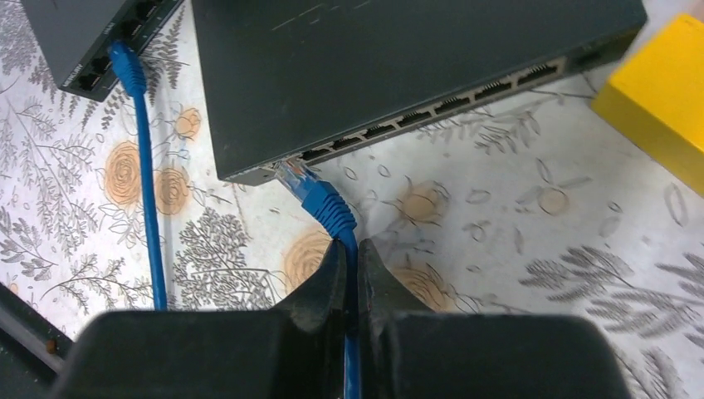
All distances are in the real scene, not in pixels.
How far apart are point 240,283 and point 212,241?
28mm

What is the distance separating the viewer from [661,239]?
11.4 centimetres

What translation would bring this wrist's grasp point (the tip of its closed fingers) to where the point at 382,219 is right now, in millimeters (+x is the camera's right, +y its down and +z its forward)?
(12, -11, 2)

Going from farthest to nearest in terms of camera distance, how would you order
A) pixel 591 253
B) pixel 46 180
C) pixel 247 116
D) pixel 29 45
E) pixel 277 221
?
1. pixel 29 45
2. pixel 46 180
3. pixel 277 221
4. pixel 247 116
5. pixel 591 253

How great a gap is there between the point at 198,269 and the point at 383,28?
0.487 feet

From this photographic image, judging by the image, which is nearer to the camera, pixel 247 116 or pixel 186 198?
pixel 247 116

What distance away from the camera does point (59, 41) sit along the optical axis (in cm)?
21.0

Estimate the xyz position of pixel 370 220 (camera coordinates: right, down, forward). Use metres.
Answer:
(0.007, 0.007, 0.154)

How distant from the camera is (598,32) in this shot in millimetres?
102

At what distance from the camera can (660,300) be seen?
11.4 cm

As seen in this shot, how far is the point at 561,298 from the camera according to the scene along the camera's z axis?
0.12 m

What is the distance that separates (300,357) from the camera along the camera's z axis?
4.1 centimetres

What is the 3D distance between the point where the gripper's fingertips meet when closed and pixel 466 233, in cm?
4.6

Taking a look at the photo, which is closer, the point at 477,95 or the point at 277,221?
the point at 477,95

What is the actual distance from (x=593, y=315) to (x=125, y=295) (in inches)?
9.24

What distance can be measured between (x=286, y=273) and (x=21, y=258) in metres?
0.23

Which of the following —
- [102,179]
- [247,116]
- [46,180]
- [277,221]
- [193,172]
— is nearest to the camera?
[247,116]

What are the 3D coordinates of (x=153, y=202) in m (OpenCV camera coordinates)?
(-0.111, -0.001, 0.196)

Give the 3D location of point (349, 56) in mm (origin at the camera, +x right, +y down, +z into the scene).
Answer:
(-2, -55, 134)

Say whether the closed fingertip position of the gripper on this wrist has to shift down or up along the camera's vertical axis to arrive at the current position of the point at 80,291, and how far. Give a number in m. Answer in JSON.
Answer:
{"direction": "down", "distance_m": 0.038}

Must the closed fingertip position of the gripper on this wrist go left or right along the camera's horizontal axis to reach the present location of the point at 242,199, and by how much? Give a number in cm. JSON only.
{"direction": "left", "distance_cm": 5.6}

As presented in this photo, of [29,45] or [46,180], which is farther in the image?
[29,45]

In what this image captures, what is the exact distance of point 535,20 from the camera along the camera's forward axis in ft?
0.36

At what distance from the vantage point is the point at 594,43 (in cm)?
10.4

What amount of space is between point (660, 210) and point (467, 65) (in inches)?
3.08

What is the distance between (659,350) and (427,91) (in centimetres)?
11.1

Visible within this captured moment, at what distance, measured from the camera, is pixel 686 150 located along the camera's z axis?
0.10m
